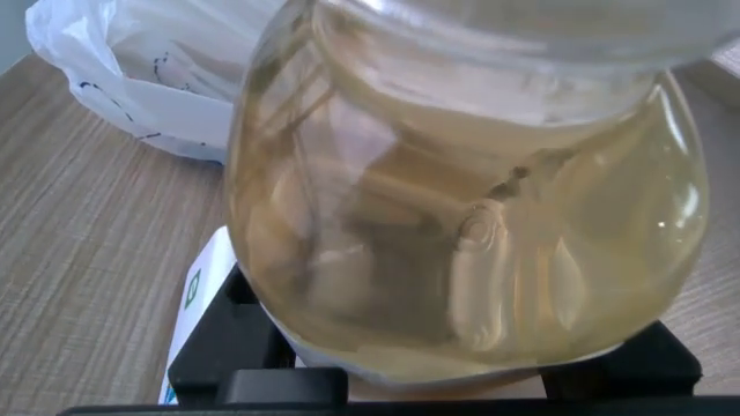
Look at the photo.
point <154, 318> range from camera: 0.177 m
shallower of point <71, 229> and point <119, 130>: point <71, 229>
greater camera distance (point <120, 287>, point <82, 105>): point <82, 105>
